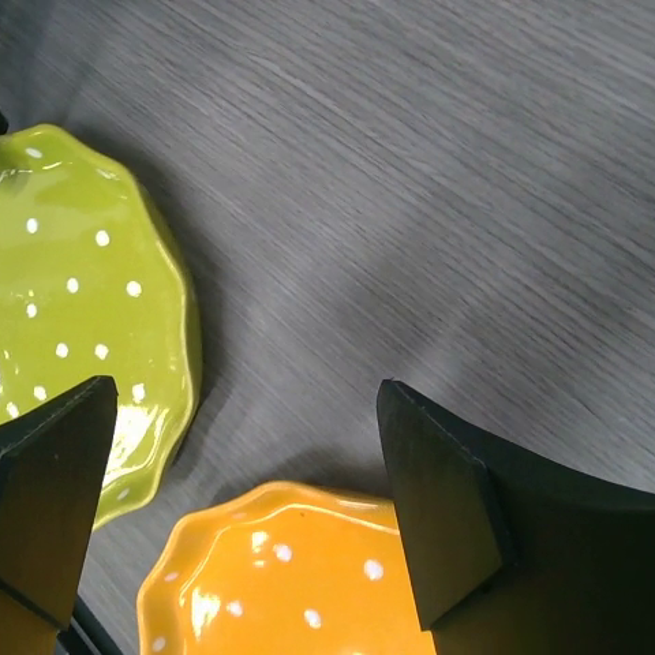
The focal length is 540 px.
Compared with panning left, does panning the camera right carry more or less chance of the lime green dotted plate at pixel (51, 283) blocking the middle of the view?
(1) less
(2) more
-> 1
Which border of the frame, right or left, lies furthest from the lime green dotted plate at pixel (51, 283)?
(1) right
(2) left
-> 1
